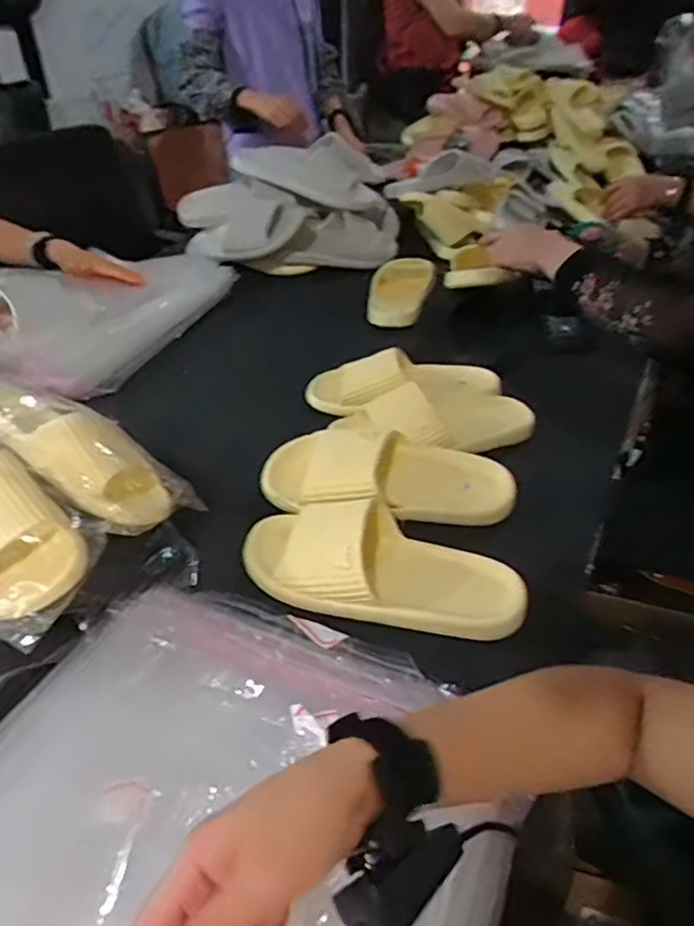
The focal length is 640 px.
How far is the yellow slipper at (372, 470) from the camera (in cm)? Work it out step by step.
Opposite edges: (263, 465), (516, 485)
Real size parallel to the image plane ≈ 27.1 cm
Apparent size = sqrt((516 - 263)^2 + (485 - 465)^2) = 254 px
Distance from the camera = focal length * real size / apparent size = 640 * 27.1 / 254 = 68.3 cm
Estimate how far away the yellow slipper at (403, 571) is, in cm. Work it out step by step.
Opposite edges: (245, 539), (526, 589)
Real size parallel to the image plane ≈ 26.0 cm
Apparent size = sqrt((526 - 245)^2 + (589 - 539)^2) = 285 px
Distance from the camera = focal length * real size / apparent size = 640 * 26.0 / 285 = 58.4 cm
